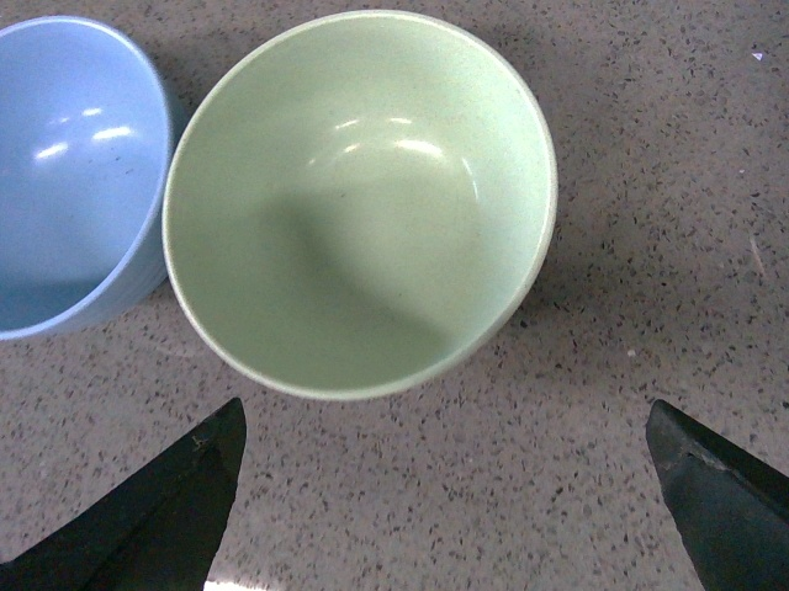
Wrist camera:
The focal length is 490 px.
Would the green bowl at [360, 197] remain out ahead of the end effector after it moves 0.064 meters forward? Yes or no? yes
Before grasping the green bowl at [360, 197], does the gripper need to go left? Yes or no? yes
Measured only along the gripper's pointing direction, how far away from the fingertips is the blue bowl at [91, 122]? approx. 17.7 centimeters
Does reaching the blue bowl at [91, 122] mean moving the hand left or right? left
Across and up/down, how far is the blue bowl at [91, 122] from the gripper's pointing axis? left: 15.9 centimeters and up: 2.6 centimeters
